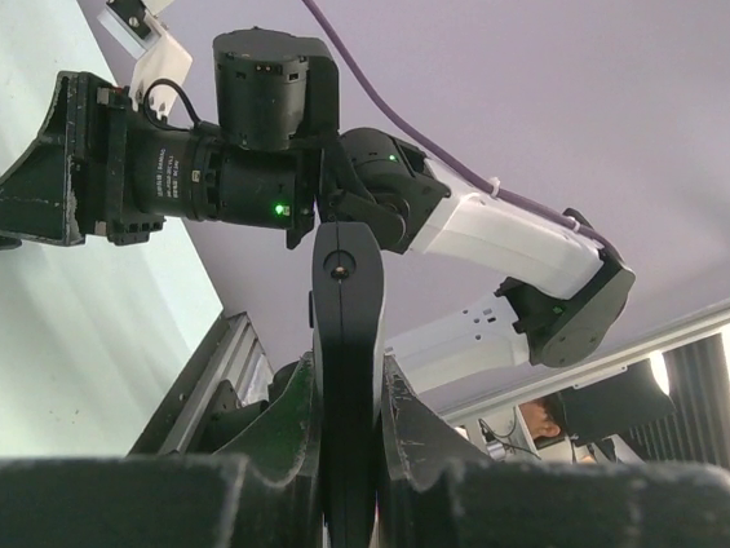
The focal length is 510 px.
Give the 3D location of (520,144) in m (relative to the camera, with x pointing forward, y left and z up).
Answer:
(0.788, -0.241, 0.202)

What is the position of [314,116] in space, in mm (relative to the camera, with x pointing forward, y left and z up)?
(303, 30, 94)

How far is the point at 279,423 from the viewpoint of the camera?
0.097 meters

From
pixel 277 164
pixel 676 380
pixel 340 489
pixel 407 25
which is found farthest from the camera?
pixel 676 380

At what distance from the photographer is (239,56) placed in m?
0.265

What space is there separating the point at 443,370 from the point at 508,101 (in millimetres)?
475

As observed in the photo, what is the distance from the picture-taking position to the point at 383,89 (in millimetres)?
748

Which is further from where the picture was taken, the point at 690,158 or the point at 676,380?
the point at 676,380

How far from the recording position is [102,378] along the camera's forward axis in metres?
0.398

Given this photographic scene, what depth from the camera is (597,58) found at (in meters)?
0.761

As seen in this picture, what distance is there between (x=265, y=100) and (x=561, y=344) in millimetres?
339

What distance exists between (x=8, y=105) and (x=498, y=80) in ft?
2.036

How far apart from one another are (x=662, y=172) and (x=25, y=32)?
878mm

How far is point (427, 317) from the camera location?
2.802ft

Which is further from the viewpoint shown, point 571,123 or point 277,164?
point 571,123

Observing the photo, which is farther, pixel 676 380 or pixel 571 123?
pixel 676 380

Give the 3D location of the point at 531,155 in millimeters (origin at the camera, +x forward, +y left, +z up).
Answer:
(794, -261, 185)

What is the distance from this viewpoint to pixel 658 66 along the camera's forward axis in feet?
2.532

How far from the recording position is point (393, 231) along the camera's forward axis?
1.117 feet

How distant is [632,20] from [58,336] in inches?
33.21

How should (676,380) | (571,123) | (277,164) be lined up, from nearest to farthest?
(277,164) < (571,123) < (676,380)

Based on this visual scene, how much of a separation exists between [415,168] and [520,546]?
33.5 cm

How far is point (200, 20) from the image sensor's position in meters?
0.699
